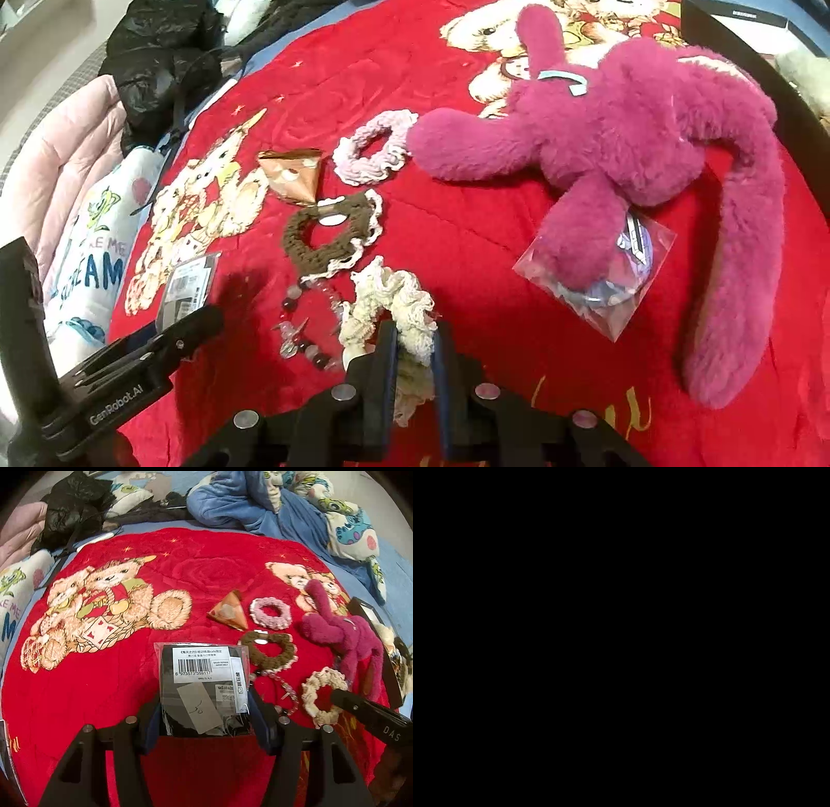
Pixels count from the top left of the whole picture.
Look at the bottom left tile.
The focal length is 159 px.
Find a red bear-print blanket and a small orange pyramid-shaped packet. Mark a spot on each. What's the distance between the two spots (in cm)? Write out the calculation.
Red bear-print blanket: pixel (108, 690), depth ≈ 15.8 cm
Small orange pyramid-shaped packet: pixel (230, 614), depth ≈ 21.3 cm
Offset across the image ≈ 17.8 cm
Depth offset = 21.3 - 15.8 = 5.5 cm
Total distance = sqrt(offset across the image^2 + depth offset^2) = sqrt(17.8^2 + 5.5^2) = 18.6 cm
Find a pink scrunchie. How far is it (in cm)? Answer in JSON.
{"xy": [269, 613], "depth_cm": 25.3}
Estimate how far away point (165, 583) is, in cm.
27.4
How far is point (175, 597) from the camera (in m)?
0.254
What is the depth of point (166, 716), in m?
0.090
